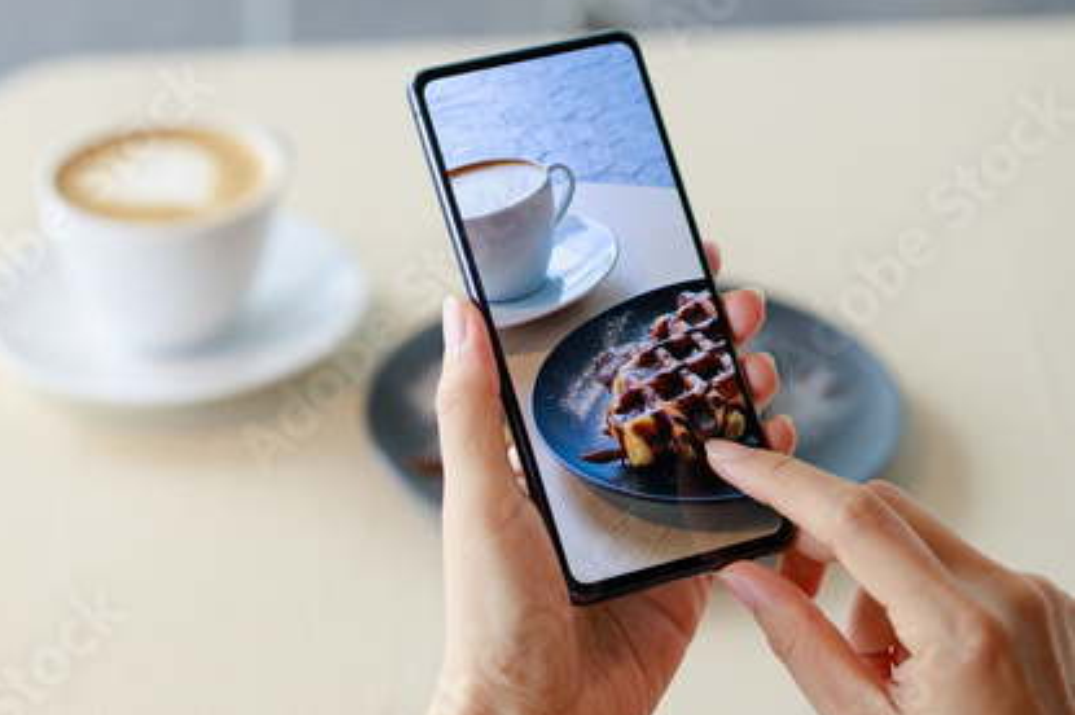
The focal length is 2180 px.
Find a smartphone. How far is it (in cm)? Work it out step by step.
Position in the image: (597, 306)
Endpoints: (514, 53), (679, 576)
Apparent size = sqrt((679 - 514)**2 + (576 - 53)**2) = 548 px
Real size ~ 16.3 cm
Distance from the camera = focal length * real size / apparent size = 2180 * 16.3 / 548 = 64.8 cm
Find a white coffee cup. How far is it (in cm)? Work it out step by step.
Position in the image: (167, 226)
Endpoints: (84, 304), (268, 130)
Apparent size = sqrt((268 - 84)**2 + (304 - 130)**2) = 253 px
Real size ~ 9.4 cm
Distance from the camera = focal length * real size / apparent size = 2180 * 9.4 / 253 = 81.0 cm
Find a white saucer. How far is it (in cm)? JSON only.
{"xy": [211, 371], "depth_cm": 80.5}
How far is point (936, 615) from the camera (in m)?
0.583
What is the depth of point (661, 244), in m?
0.659
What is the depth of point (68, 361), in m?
0.808
